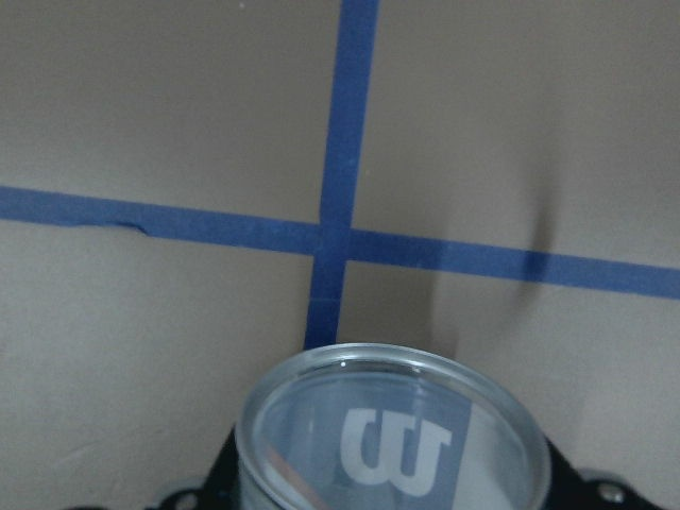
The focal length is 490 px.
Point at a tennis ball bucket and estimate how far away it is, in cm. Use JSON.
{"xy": [353, 425], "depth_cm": 13.9}
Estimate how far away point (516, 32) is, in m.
0.133
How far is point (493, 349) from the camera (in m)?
0.159
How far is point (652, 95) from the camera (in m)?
0.138
